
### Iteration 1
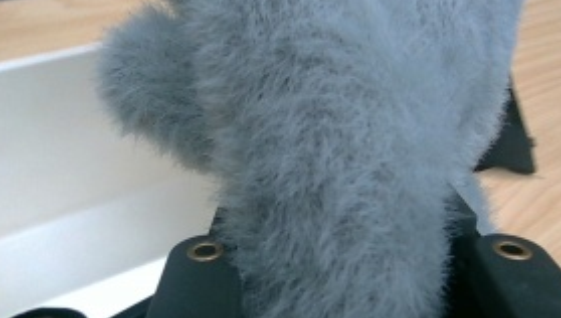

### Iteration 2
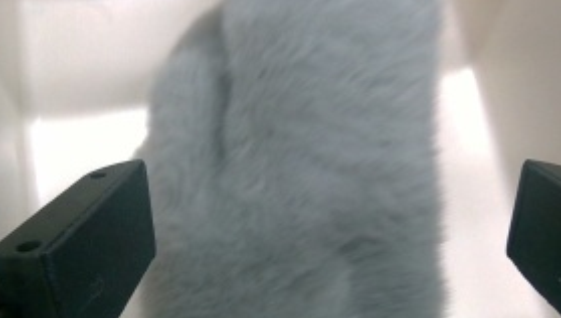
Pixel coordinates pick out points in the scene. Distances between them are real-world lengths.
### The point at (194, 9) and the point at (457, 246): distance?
approximately 16.7 cm

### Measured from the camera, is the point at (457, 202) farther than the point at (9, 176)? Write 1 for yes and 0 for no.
1

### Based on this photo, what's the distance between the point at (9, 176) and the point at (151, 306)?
approximately 7.6 cm

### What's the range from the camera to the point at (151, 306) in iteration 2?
approximately 16.6 cm

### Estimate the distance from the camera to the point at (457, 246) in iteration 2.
approximately 19.6 cm

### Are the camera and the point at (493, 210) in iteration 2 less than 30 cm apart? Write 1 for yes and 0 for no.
1

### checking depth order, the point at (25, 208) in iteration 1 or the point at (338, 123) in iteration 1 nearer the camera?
the point at (338, 123) in iteration 1

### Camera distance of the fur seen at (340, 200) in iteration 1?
approximately 7.1 cm

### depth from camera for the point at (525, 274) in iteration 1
approximately 6.6 cm

